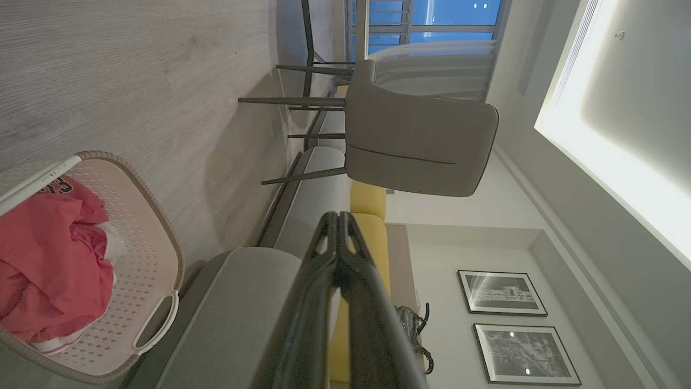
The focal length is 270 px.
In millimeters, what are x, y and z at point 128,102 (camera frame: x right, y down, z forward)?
(-446, -169, 531)

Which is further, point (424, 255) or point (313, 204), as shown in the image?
point (424, 255)

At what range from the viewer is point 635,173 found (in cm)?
181.3

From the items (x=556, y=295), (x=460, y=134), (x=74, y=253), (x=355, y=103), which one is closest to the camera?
(x=74, y=253)

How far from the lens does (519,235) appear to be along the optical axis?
251.0cm

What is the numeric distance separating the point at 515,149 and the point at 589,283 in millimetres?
1885

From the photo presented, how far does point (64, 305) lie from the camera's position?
342mm

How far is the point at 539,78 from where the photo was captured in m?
2.97

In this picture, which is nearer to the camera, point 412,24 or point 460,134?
point 460,134

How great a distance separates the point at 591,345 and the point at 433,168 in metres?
2.04

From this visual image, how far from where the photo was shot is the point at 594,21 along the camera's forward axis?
2.14 m

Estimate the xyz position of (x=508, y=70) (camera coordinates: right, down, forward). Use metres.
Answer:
(2.073, -1.432, 3.240)

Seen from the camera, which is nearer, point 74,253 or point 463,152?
point 74,253

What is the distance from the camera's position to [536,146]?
2943mm

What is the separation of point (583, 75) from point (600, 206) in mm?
1202

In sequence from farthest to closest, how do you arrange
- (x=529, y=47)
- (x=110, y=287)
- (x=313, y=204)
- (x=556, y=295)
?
1. (x=529, y=47)
2. (x=556, y=295)
3. (x=313, y=204)
4. (x=110, y=287)

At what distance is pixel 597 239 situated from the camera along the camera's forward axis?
83.04 inches

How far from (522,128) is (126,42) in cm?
378.5

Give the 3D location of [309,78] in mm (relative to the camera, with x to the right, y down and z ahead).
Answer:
(-219, -674, 1667)

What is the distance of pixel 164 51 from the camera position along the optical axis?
2.043 ft

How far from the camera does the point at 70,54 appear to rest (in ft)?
1.36

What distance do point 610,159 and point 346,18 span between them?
117.98 inches

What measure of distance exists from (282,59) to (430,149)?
990mm
